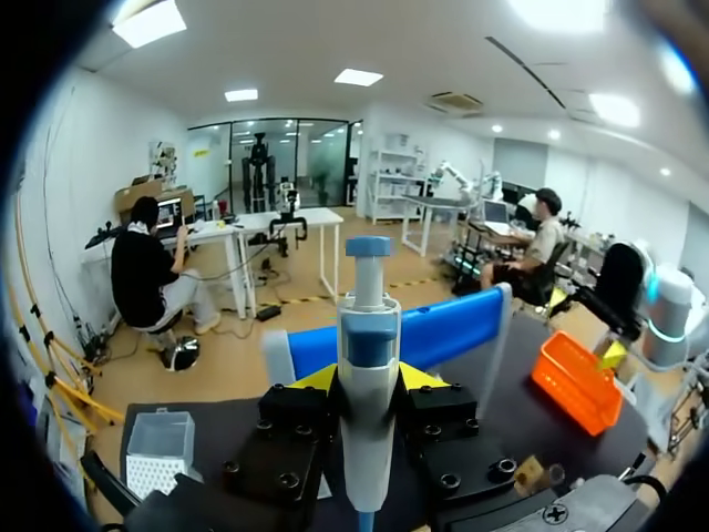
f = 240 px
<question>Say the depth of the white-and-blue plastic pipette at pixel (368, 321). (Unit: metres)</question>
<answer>around 0.085 m</answer>
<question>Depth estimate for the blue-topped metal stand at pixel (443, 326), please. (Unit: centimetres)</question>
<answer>around 23.4 cm</answer>
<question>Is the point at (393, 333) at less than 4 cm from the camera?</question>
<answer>no</answer>
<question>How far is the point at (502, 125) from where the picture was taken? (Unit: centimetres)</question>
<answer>around 343.4 cm</answer>
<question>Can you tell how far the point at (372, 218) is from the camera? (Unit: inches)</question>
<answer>around 178.2 in</answer>
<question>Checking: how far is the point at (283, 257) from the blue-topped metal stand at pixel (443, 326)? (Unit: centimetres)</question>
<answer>around 284.9 cm</answer>
